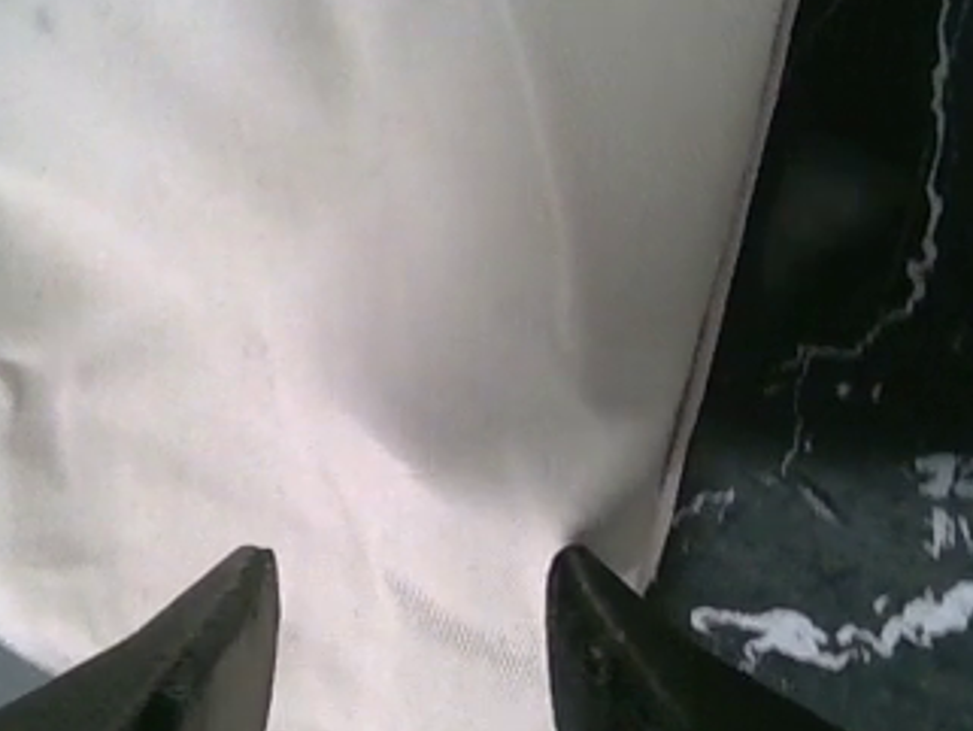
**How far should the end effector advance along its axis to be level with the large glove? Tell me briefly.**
27 mm forward.

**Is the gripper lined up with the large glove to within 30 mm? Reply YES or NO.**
NO

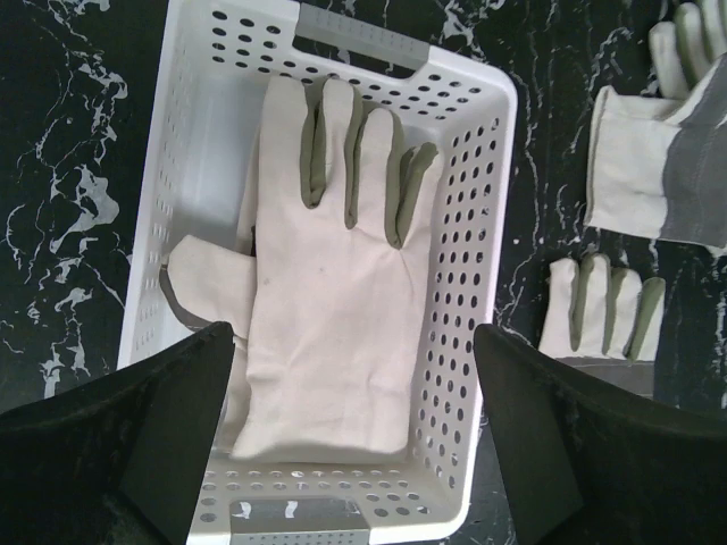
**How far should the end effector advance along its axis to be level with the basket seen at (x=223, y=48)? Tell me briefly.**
204 mm forward.

